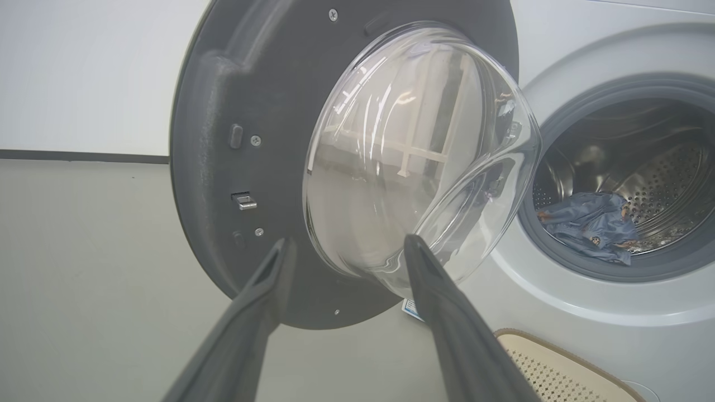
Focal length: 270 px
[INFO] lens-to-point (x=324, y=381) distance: 55 cm.
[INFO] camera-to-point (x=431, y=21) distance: 25 cm.
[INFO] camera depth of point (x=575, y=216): 56 cm.
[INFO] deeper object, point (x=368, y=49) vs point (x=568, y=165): Point (x=568, y=165).
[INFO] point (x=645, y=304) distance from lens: 46 cm.
